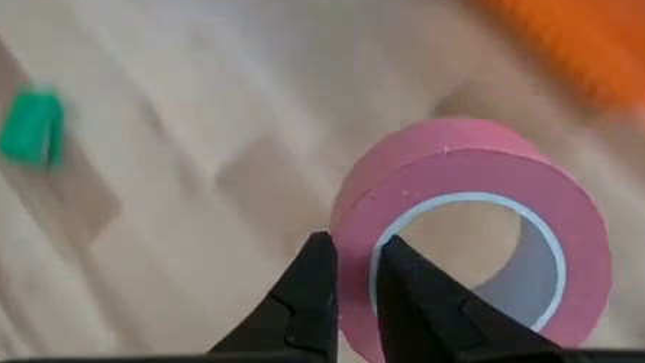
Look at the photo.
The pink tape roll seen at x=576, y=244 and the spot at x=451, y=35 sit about 12.7 centimeters from each other.
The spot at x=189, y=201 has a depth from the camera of 22.3 centimeters.
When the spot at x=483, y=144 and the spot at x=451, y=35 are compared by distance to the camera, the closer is the spot at x=483, y=144.
